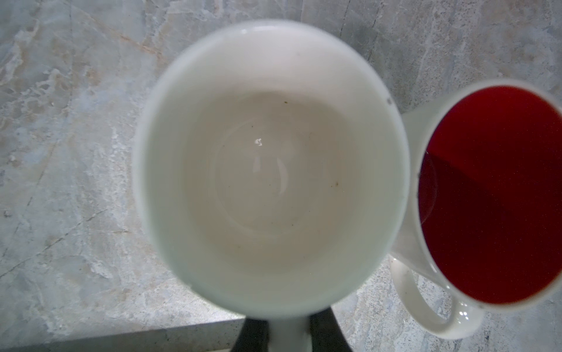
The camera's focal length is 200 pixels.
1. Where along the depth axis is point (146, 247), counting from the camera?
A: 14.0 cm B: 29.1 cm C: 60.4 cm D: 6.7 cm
A
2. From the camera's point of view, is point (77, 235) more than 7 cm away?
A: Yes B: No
A
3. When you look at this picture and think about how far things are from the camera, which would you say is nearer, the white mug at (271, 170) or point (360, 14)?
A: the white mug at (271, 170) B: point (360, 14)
A
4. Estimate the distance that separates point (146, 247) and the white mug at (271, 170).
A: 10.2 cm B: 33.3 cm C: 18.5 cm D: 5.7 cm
A
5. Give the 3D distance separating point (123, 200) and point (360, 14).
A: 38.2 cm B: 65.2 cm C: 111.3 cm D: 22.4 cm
D
